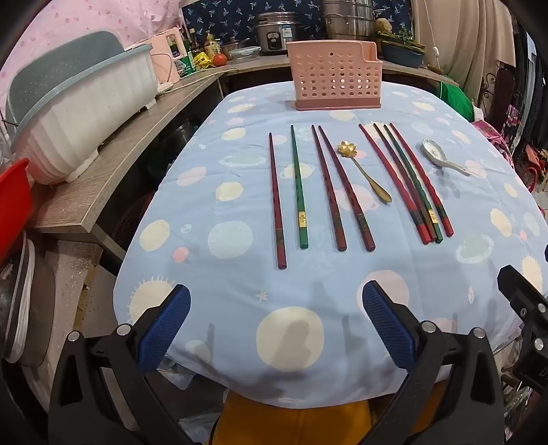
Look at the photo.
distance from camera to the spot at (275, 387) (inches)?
4.9
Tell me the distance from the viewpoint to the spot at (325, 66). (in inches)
11.9
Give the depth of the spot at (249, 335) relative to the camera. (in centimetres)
14.9
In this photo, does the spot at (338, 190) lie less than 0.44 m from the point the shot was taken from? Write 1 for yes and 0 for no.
1
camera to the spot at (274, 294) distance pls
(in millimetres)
168
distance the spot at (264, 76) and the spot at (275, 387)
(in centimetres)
98.3
